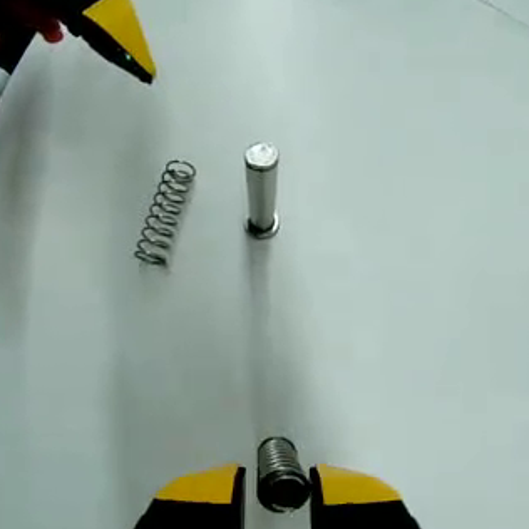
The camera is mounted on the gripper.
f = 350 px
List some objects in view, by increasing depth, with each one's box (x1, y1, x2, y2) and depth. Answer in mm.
silver metal pin: [244, 142, 280, 239]; 110 mm
metal spring: [134, 159, 198, 266]; 165 mm

